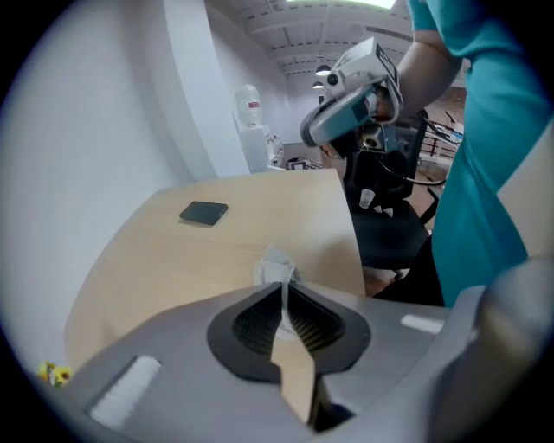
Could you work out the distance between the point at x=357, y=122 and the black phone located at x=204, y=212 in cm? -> 37.0 cm.
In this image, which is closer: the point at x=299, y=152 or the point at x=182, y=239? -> The point at x=182, y=239.
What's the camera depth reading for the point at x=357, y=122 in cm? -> 10.8 cm.
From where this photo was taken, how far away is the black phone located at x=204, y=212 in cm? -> 33.0 cm.
